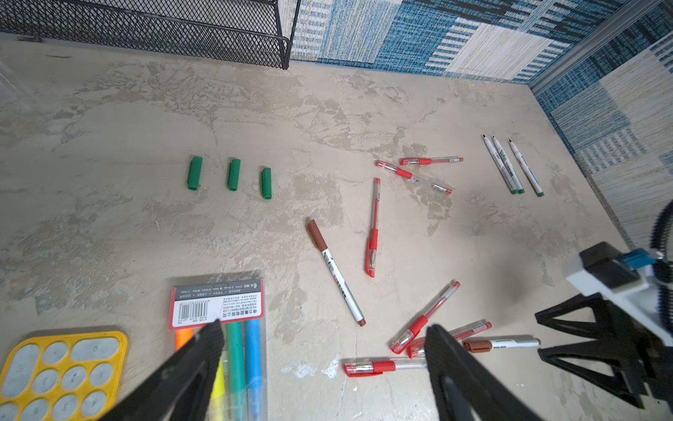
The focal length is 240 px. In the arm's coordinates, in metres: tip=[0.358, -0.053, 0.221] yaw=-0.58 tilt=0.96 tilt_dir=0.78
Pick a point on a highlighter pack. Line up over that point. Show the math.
Highlighter pack: pixel (218, 302)
Where the gripper would land: (276, 332)
Offset right in the picture ~ -0.064 m
Offset up in the picture ~ 0.027 m
Picture right, in the arm's axes = (cos(yaw), sin(yaw)) = (cos(-0.58), sin(-0.58)) = (0.836, -0.548)
Picture up, in the arm's axes = (-sin(yaw), cos(yaw)) = (0.548, 0.836)
Move = offset right * picture right + offset up * picture up = -0.064 * (0.836, -0.548) + 0.027 * (0.548, 0.836) = (-0.039, 0.058) m
New position = tip + move = (0.358, -0.053) + (-0.039, 0.058) = (0.319, 0.005) m
Distance to move = sqrt((-0.039)**2 + 0.058**2) = 0.070 m
Already lined up (within 0.02 m)? 0.070 >= 0.02, so no
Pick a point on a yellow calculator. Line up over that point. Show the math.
Yellow calculator: pixel (61, 367)
Where the gripper would land: (276, 332)
Offset right in the picture ~ -0.183 m
Offset up in the picture ~ -0.024 m
Picture right, in the arm's axes = (cos(yaw), sin(yaw)) = (cos(-0.58), sin(-0.58)) = (0.836, -0.548)
Picture up, in the arm's axes = (-sin(yaw), cos(yaw)) = (0.548, 0.836)
Move = offset right * picture right + offset up * picture up = -0.183 * (0.836, -0.548) + (-0.024) * (0.548, 0.836) = (-0.166, 0.080) m
New position = tip + move = (0.358, -0.053) + (-0.166, 0.080) = (0.192, 0.027) m
Distance to move = sqrt((-0.166)**2 + 0.080**2) = 0.184 m
Already lined up (within 0.02 m)? 0.184 >= 0.02, so no
